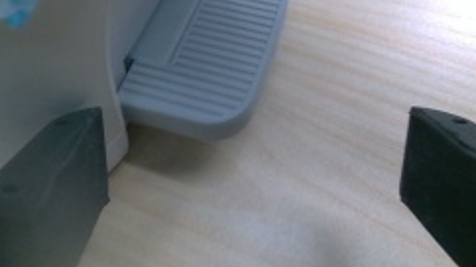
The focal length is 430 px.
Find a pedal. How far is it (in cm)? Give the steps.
Position in the image: (211, 48)
Edges: (148, 25), (268, 65)
Apparent span = √((268 - 148)² + (65 - 25)²) = 126 px
Actual span ≈ 4.0 cm
Depth = focal length × actual span / apparent span = 430 × 4.0 / 126 = 13.7 cm
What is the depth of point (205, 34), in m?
0.134
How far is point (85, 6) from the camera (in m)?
0.092
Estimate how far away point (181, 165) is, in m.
0.143
